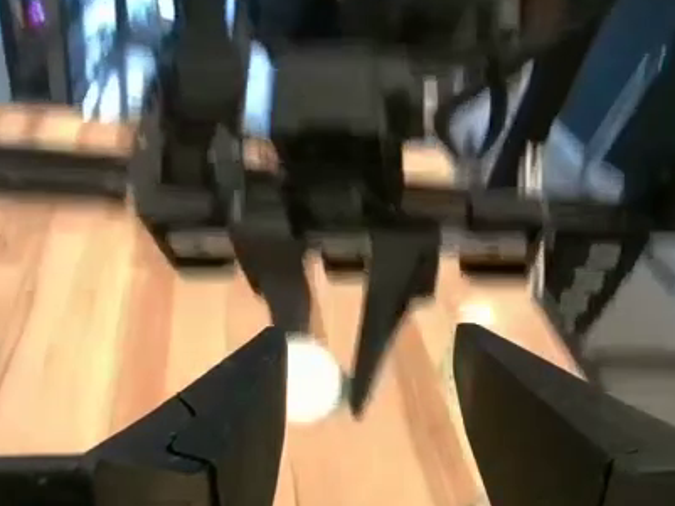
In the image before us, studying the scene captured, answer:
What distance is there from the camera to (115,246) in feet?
1.663

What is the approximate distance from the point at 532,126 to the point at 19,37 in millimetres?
2205

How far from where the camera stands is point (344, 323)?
49.4 centimetres

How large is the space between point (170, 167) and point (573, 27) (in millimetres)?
424

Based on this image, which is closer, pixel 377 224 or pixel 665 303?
pixel 377 224

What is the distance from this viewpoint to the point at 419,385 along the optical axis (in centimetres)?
45.5

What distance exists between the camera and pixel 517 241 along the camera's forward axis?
249 millimetres

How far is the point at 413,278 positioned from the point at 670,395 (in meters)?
1.928

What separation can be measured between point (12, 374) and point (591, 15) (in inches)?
23.13

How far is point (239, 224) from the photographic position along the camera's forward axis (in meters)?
0.246

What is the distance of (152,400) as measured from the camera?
389 mm

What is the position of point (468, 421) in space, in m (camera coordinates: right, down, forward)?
(0.024, 0.030, 0.099)

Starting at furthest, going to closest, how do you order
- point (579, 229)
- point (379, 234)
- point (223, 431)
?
point (579, 229)
point (379, 234)
point (223, 431)

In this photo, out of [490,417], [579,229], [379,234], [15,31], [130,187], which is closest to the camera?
[490,417]

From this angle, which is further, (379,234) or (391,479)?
(391,479)

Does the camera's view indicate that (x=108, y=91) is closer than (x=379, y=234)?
No

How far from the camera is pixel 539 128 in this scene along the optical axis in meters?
0.598

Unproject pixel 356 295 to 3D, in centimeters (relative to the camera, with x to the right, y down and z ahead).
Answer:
(1.7, 4.1, 52.6)

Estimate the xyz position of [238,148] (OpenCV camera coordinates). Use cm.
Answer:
(-10.9, -11.3, 59.1)

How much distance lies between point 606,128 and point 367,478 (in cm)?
312.7

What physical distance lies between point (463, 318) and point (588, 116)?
3.058m

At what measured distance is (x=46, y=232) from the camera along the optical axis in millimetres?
501

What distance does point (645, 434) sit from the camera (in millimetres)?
64
